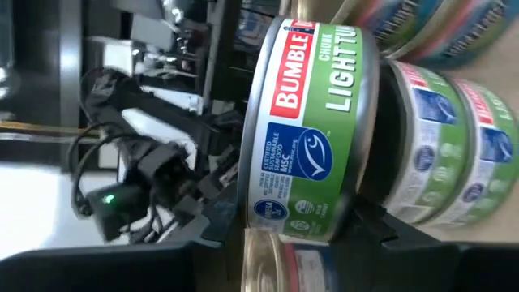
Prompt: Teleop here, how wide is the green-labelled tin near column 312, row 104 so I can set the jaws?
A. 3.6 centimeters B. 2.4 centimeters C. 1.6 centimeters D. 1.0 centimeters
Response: A

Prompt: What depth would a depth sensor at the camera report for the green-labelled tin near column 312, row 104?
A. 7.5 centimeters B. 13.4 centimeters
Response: A

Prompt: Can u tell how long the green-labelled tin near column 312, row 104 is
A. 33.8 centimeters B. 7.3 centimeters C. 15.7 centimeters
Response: B

